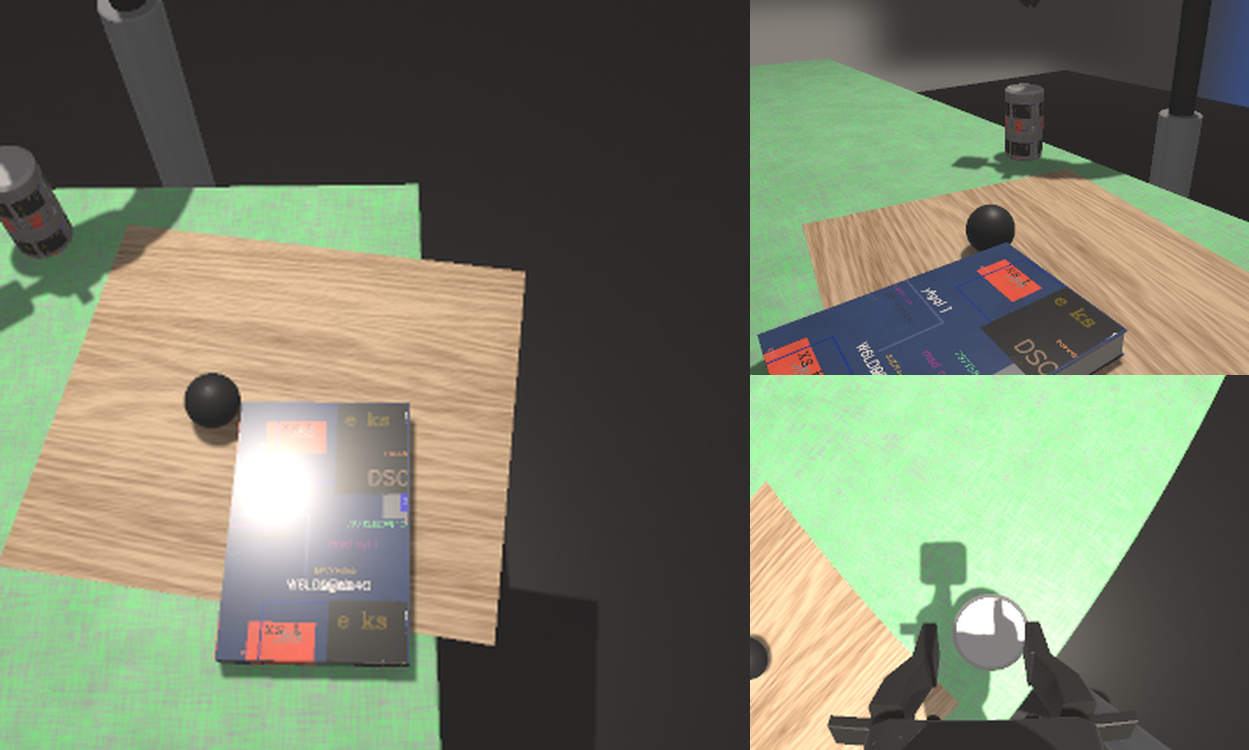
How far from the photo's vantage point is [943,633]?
427mm

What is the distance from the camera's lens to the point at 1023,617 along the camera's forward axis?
31.0cm

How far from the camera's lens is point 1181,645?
1.299 metres

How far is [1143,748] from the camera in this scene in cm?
60.3

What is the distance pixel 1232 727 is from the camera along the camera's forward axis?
123.8 centimetres

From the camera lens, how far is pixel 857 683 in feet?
1.368

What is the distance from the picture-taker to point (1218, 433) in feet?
4.743

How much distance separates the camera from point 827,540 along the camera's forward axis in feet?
1.466

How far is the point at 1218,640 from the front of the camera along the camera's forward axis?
1.299 metres
